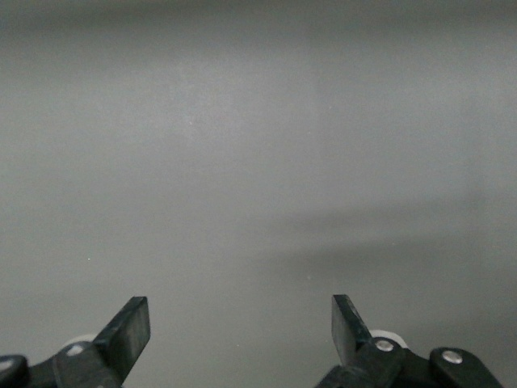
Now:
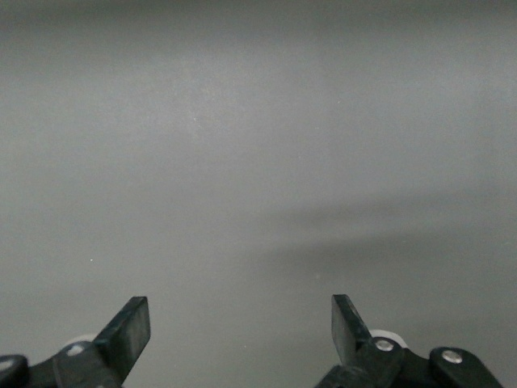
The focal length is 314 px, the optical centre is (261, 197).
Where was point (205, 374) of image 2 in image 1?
[199, 373]
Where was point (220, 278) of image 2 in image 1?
[214, 278]
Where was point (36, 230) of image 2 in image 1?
[36, 230]
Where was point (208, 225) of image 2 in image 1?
[202, 226]
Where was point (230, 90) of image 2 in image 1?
[225, 96]
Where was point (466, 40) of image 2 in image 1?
[453, 48]
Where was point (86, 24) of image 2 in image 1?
[87, 31]
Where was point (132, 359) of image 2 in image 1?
on the gripper
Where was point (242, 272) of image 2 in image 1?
[236, 272]
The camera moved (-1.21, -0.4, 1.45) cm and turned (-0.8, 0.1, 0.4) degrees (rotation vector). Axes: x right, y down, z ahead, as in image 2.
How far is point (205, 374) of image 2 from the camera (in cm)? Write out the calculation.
Match in image 1: (199, 373)
Lens distortion: small
Without the rotation = (199, 373) rotated by (0.8, -0.1, -0.4) degrees = (200, 368)
Shift in y = 368 - 374 = -6 px, too small to triangulate
Estimated depth ≈ 56.5 cm
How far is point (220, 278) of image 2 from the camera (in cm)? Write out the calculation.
Match in image 1: (214, 278)
Lens distortion: small
Without the rotation = (214, 278) rotated by (0.8, -0.1, -0.4) degrees = (214, 274)
Shift in x = 214 - 220 = -6 px, too small to triangulate
Estimated depth ≈ 53.6 cm
